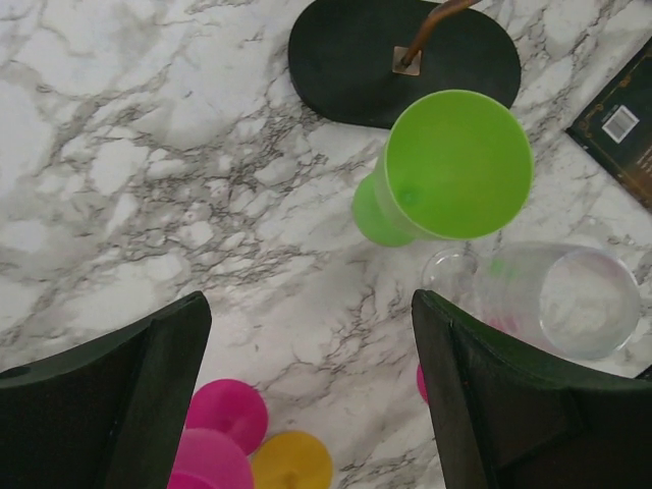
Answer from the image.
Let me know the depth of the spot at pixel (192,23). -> 37.1 centimetres.
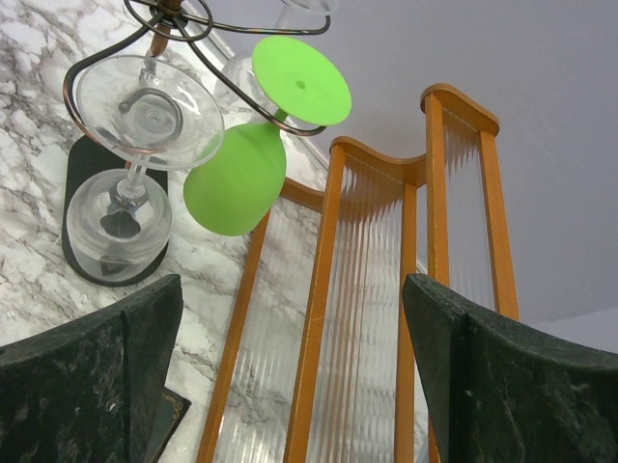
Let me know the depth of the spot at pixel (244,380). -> 49.0 centimetres.
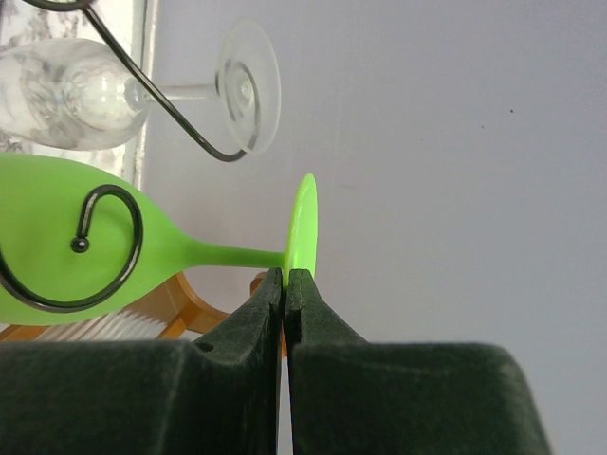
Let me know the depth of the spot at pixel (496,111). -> 39.5 centimetres.
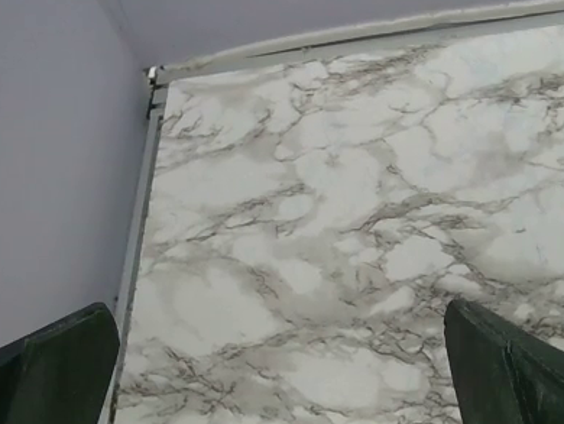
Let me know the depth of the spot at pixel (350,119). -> 58.0 centimetres.
